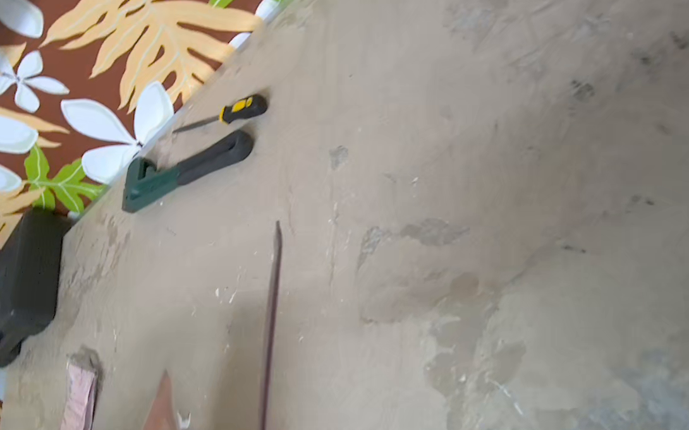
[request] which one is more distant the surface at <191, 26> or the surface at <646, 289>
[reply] surface at <191, 26>
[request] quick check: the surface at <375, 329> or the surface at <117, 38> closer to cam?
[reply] surface at <375, 329>
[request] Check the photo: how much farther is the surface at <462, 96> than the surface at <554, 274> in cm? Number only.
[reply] 5.5
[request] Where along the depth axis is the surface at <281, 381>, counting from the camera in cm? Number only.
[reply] 28.7
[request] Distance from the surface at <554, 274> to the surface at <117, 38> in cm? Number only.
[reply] 46.2
